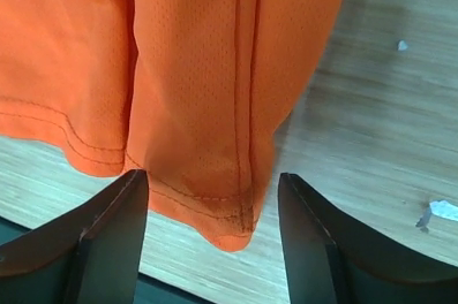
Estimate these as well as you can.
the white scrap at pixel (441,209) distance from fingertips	7.9 cm.
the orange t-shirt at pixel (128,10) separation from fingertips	6.3 cm.
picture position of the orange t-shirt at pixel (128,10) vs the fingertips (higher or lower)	Higher.
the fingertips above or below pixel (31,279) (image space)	Above.
